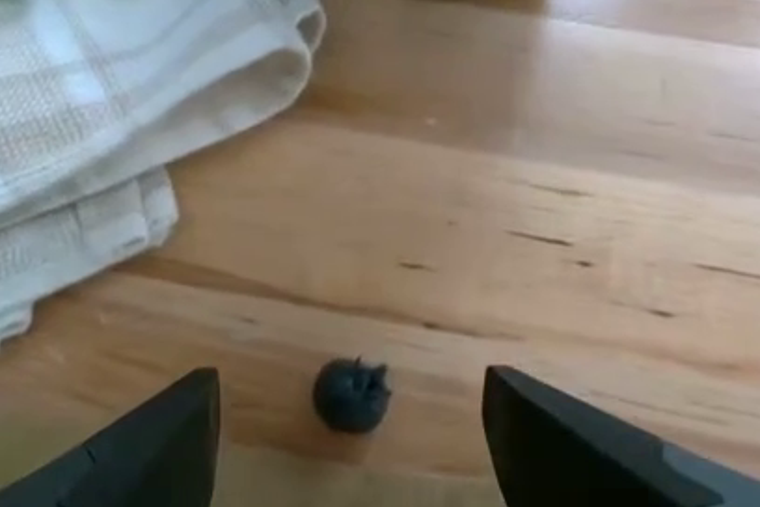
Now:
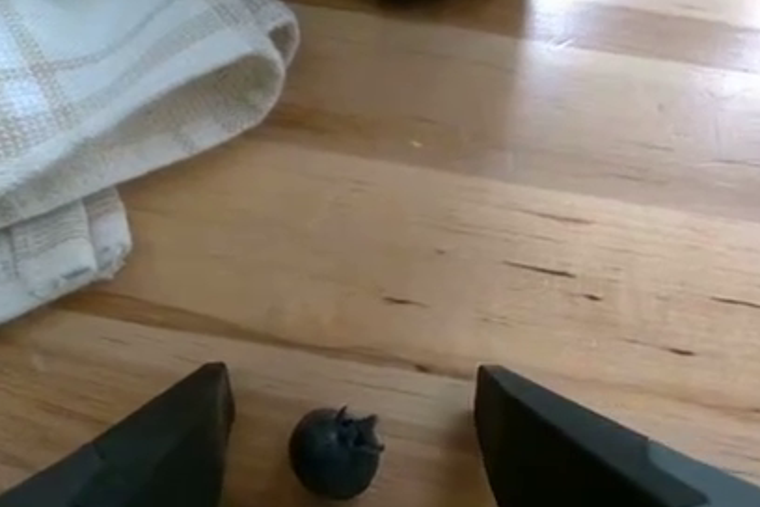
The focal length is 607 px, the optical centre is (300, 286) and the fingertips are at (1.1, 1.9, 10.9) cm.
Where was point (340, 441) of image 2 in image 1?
[355, 387]
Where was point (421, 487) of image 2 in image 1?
[426, 424]
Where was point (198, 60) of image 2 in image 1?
[233, 56]
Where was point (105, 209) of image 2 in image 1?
[155, 185]
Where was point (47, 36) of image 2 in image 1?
[101, 30]
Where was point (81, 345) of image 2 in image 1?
[138, 303]
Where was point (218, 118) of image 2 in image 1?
[252, 103]
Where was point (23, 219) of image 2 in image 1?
[85, 195]
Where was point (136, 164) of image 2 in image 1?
[181, 146]
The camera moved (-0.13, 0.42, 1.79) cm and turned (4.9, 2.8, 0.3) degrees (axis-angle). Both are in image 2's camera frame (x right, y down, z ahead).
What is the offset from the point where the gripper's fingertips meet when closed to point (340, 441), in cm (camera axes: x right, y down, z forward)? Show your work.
Same point in image 1: (355, 387)
Lens distortion: small
With the camera's turn undone = (355, 387) rotated by (-4.9, -2.8, -0.3) degrees = (327, 441)
Shift in x = 327 - 340 = -13 px
Pixels from centre = 327 - 300 = 27 px
Depth = (focal length * move right - pixels from centre * move ahead) / shift = (607 * (-0.13) - 27 * 1.79) / (-13) = (-78.91 - 48.33) / (-13) = -127.24 / (-13) = 9.8 cm
Right of the camera = (x - centre x) * depth / focal length = (340 - 300) * 9.8 / 607 = 0.6 cm
Down from the camera = (y - centre y) * depth / focal length = (441 - 286) * 9.8 / 607 = 2.5 cm
From the fingertips = (right, down, depth) - fingertips = (0.6, 2.5, 9.8) - (1.1, 1.9, 10.9) = (-0.5, 0.6, -1.1) cm
Between the fingers? yes
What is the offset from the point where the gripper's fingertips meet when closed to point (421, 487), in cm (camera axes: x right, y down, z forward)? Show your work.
Same point in image 1: (426, 424)
Lens distortion: small
With the camera's turn undone = (426, 424) rotated by (-4.9, -2.8, -0.3) degrees = (399, 478)
Shift in x = 399 - 421 = -22 px
Pixels from centre = 399 - 300 = 99 px
Depth = (focal length * move right - pixels from centre * move ahead) / shift = (607 * (-0.13) - 99 * 1.79) / (-22) = (-78.91 - 177.21) / (-22) = -256.12 / (-22) = 11.6 cm
Right of the camera = (x - centre x) * depth / focal length = (421 - 300) * 11.6 / 607 = 2.3 cm
Down from the camera = (y - centre y) * depth / focal length = (487 - 286) * 11.6 / 607 = 3.8 cm
From the fingertips = (right, down, depth) - fingertips = (2.3, 3.8, 11.6) - (1.1, 1.9, 10.9) = (1.2, 1.9, 0.7) cm
Between the fingers? no
